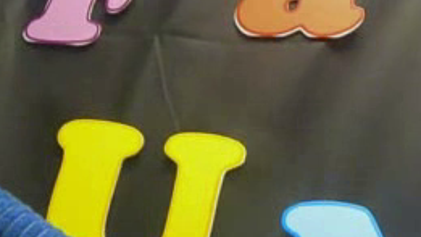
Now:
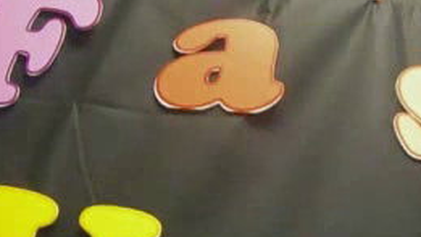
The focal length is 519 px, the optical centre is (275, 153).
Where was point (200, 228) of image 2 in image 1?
[284, 152]
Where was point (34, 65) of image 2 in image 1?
[114, 3]
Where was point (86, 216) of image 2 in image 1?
[171, 145]
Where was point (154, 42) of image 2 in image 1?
out of view
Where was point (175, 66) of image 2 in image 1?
out of view
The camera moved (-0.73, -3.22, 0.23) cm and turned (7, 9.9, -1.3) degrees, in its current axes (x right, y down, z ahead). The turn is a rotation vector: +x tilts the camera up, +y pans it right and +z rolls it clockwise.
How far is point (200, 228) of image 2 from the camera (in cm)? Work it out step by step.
In image 1: (284, 152)
Lens distortion: too large to triangulate
Estimated depth ≈ 70.3 cm
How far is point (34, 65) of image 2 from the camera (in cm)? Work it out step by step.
In image 1: (114, 3)
Lens distortion: too large to triangulate
Estimated depth ≈ 84.2 cm
